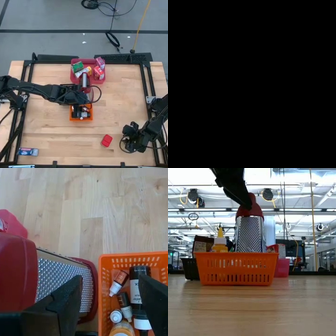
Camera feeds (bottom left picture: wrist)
The extra depth of the spot at pixel 90,235 over the spot at pixel 141,258 is 84 mm.
The extra depth of the spot at pixel 100,200 over the spot at pixel 126,270 is 65 mm.
The extra depth of the spot at pixel 61,177 over the spot at pixel 160,268 is 129 mm.
Seen from the camera, the spot at pixel 5,202 lies at a depth of 403 mm.
The 3D distance between the spot at pixel 126,270 and the spot at pixel 100,200 comes to 164 mm.
